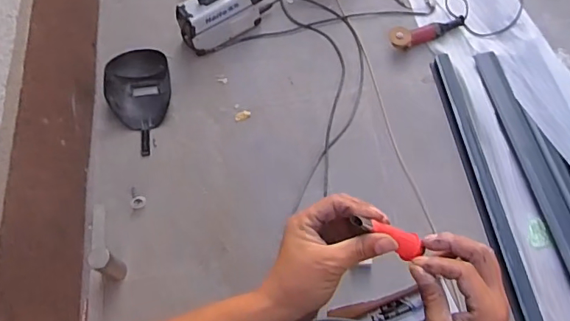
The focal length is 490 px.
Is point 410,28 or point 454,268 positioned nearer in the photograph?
point 454,268

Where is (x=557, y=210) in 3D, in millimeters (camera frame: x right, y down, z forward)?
(921, 169, 1612)

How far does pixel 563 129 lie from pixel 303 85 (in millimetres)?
984

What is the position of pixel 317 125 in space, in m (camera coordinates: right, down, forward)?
(0.126, -0.132, 1.859)

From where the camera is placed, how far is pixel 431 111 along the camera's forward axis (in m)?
1.85

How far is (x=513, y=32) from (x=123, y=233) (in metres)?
1.65

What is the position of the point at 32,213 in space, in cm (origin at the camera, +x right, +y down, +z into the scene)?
(-68.0, 14.1, 139.1)

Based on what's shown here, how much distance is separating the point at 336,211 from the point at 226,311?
137 millimetres

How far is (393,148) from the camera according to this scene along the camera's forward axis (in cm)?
177.1

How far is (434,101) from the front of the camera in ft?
6.04

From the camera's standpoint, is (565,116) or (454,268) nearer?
(454,268)

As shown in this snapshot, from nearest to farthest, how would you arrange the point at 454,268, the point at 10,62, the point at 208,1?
the point at 454,268 < the point at 10,62 < the point at 208,1

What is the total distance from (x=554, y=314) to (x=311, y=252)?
1.41m

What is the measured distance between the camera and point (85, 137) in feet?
5.92

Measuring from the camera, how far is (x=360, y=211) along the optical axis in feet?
1.53

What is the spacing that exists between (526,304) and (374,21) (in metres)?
1.20

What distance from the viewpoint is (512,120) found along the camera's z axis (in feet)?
5.74

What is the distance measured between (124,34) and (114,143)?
0.51m

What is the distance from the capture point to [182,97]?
6.352 ft

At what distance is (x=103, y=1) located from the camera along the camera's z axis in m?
2.17

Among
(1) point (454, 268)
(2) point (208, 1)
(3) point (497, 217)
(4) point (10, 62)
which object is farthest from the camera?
(2) point (208, 1)

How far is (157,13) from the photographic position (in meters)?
2.09
